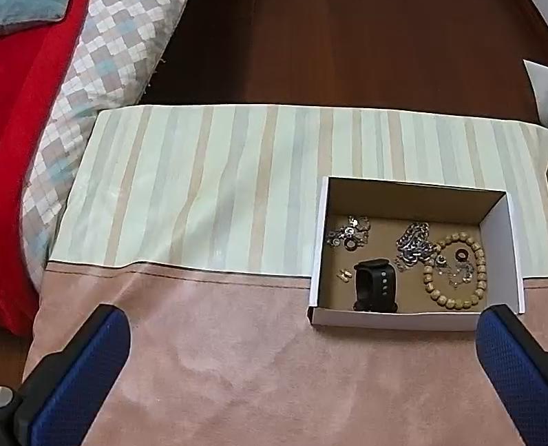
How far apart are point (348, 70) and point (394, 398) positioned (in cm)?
97.2

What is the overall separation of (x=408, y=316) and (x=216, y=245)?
204mm

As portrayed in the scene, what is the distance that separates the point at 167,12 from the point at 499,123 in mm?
545

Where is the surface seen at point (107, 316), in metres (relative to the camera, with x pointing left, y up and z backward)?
(0.045, -0.026, -0.106)

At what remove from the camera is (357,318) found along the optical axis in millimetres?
340

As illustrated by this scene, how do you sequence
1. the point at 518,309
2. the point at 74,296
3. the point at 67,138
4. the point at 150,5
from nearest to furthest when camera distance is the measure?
the point at 518,309 < the point at 74,296 < the point at 67,138 < the point at 150,5

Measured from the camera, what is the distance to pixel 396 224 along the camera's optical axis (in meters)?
0.43

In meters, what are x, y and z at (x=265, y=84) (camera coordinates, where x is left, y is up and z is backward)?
(0.026, 0.376, -1.111)

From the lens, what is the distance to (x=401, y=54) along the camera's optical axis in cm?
114.7

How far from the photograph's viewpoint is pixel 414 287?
15.63 inches

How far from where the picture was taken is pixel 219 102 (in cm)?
109.0

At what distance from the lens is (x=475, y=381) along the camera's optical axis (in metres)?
0.35

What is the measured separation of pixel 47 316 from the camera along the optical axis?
0.40 metres

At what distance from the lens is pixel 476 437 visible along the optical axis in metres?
0.33

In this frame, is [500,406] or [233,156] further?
[233,156]

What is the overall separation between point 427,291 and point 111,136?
409 millimetres

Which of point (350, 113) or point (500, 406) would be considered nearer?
point (500, 406)

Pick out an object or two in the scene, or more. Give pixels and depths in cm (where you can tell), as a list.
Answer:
- striped cloth [229, 158]: 47.1 cm
- shallow cardboard box [394, 318]: 32.9 cm
- wooden bead bracelet [456, 273]
- black watch-like band [375, 285]
- silver chain [413, 244]
